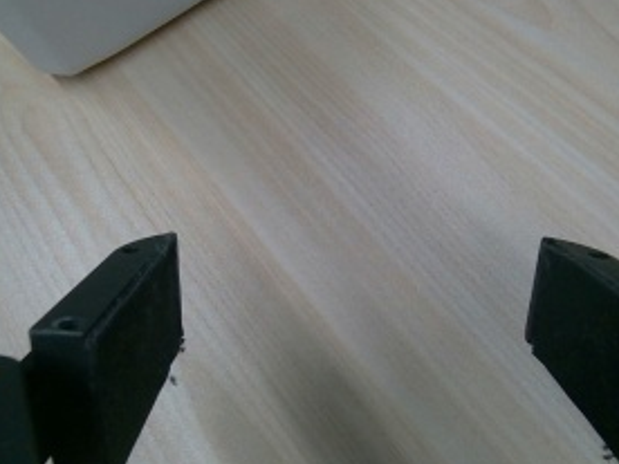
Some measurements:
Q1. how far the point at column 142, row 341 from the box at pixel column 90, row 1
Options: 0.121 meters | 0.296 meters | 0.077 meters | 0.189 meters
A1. 0.121 meters

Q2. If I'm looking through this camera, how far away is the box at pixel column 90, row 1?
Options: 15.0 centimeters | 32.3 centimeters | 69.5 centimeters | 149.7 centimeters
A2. 15.0 centimeters

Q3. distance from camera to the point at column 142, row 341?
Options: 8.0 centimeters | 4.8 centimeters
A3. 8.0 centimeters

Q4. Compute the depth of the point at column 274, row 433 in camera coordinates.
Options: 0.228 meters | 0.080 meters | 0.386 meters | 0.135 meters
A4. 0.135 meters

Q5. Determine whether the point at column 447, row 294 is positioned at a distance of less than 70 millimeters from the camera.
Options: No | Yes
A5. No

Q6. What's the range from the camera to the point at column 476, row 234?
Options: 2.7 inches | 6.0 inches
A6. 6.0 inches

